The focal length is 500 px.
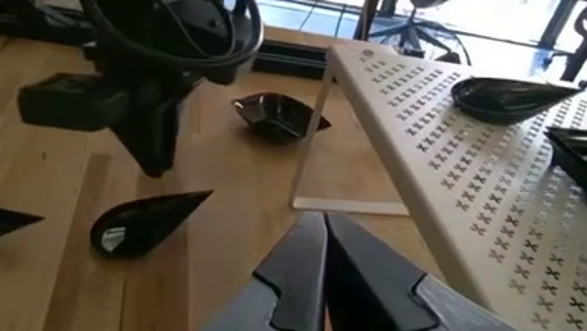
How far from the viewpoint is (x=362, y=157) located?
1.791 ft

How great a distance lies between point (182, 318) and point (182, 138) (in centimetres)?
21.2

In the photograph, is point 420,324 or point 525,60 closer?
point 420,324

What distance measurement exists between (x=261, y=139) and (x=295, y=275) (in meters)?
0.460

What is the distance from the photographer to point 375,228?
1.492ft

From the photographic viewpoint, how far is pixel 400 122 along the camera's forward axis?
0.289 metres

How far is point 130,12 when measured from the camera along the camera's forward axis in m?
0.277

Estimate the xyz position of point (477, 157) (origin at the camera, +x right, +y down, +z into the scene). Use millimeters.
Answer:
(102, -4, 276)

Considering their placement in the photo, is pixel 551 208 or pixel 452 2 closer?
pixel 551 208

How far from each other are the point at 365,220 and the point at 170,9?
10.44 inches

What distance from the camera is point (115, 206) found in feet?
1.218

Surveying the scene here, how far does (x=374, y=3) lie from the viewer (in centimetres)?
265.4

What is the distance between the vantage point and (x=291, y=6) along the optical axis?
3.395m

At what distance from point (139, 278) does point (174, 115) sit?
11.9 cm

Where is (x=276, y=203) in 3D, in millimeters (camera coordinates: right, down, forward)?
(-15, 34, 449)

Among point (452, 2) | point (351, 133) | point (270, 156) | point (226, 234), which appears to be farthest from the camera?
point (452, 2)

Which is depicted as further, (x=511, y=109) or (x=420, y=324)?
(x=511, y=109)

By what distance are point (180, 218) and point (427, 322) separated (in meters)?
0.338

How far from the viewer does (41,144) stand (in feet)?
1.426

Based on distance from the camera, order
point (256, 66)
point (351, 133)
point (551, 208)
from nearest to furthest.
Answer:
point (551, 208), point (351, 133), point (256, 66)

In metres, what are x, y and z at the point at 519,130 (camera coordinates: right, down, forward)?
(0.146, -0.023, 0.321)

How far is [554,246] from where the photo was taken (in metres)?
0.225

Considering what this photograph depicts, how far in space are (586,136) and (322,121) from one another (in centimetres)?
30.3
